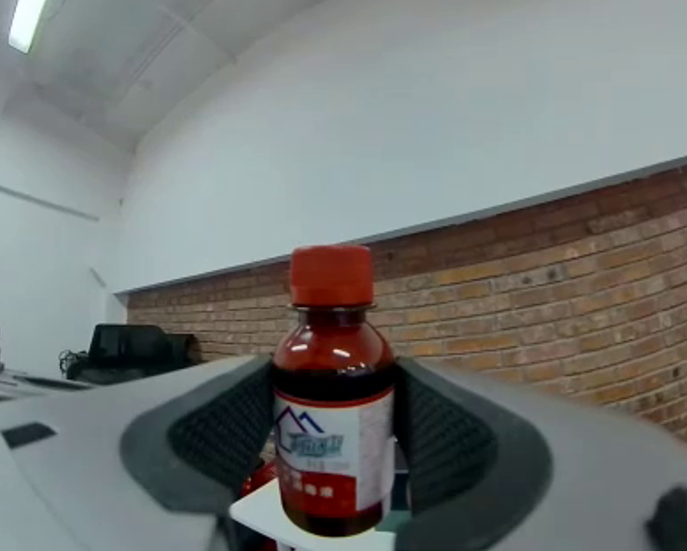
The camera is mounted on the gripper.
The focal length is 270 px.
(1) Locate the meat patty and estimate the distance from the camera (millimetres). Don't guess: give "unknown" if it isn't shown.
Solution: unknown
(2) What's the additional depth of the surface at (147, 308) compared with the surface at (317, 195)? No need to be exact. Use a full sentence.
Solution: The distance from the camera to the surface at (147, 308) exceeds that to the surface at (317, 195) by 885 mm.
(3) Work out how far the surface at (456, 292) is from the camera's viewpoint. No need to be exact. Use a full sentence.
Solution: The range from the camera to the surface at (456, 292) is 891 mm.
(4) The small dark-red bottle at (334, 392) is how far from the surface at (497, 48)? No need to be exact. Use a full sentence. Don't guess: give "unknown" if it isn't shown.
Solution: The straight-line distance between the surface at (497, 48) and the small dark-red bottle at (334, 392) is 1247 mm.
